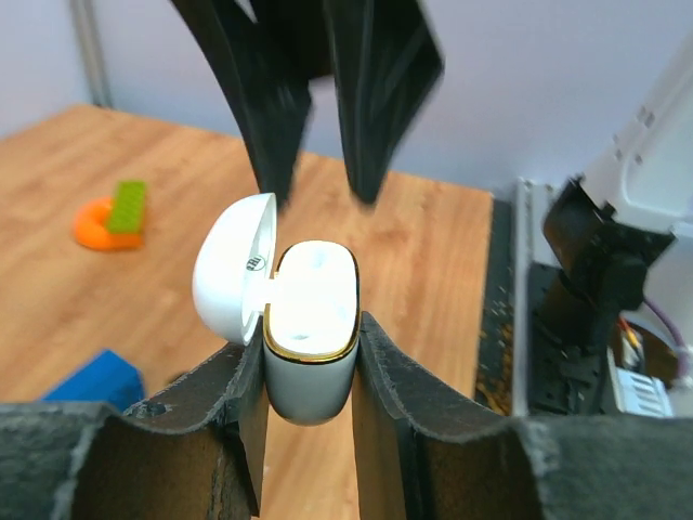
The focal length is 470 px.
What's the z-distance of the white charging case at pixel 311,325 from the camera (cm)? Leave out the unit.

10.8

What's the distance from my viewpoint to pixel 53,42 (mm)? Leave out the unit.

710

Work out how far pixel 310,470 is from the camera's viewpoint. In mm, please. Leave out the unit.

332

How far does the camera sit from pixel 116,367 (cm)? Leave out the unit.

34.2

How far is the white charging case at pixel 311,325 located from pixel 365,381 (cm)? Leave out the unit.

1.8

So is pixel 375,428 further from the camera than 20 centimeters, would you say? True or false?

false

